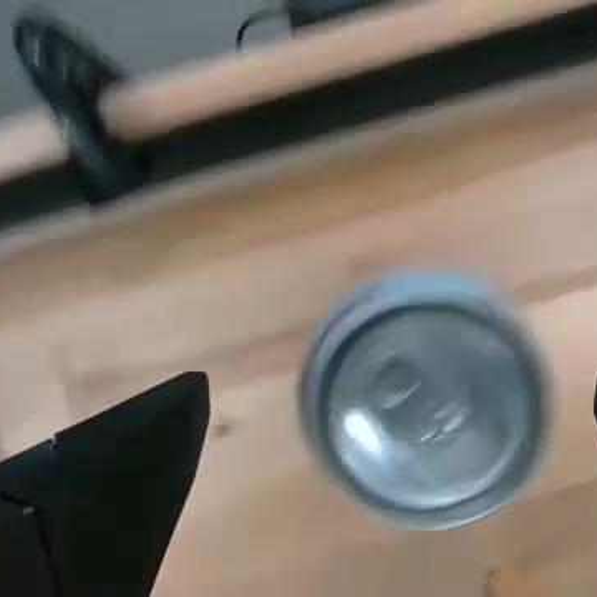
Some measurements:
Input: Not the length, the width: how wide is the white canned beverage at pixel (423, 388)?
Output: My estimate is 5.8 cm.
